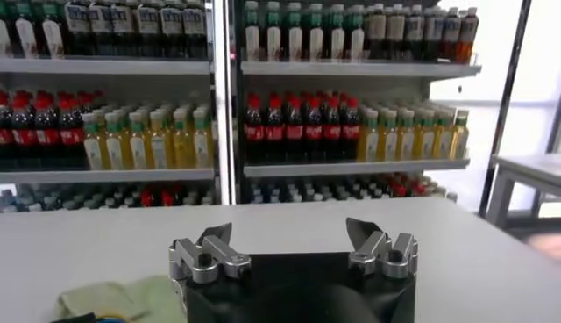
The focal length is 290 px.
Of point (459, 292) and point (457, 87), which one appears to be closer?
point (459, 292)

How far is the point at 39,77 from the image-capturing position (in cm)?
119.1

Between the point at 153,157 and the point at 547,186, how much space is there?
4.018 feet

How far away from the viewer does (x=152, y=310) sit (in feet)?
1.033

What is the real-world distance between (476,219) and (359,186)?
2.421 feet

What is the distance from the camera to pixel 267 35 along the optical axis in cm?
97.9

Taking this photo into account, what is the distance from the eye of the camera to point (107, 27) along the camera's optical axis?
0.919 metres

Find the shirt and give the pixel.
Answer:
[124, 299]

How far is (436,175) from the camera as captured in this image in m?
1.766

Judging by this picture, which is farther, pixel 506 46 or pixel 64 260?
pixel 506 46

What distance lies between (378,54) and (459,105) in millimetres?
927

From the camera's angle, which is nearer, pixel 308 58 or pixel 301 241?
pixel 301 241

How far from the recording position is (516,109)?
1.846 meters

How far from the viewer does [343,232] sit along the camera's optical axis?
48.0 centimetres

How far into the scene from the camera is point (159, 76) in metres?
1.239

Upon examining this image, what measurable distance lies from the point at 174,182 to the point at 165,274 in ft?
2.891

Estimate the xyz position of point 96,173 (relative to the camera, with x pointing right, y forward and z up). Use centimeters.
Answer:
(-64.0, 97.6, -3.6)

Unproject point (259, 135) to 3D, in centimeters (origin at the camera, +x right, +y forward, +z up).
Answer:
(-8.8, 103.3, 9.7)
